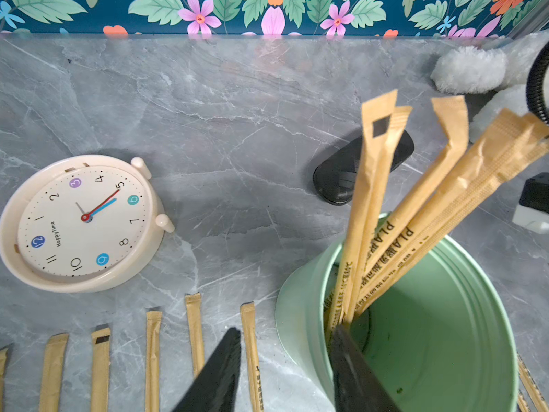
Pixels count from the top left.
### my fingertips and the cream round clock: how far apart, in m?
0.233 m

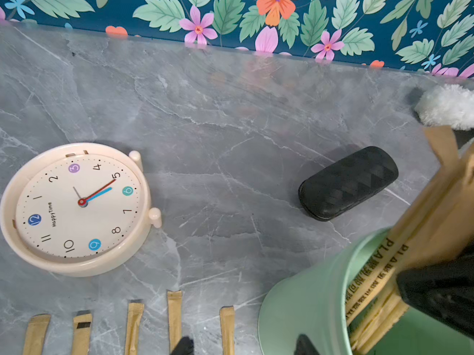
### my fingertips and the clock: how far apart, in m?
0.217 m

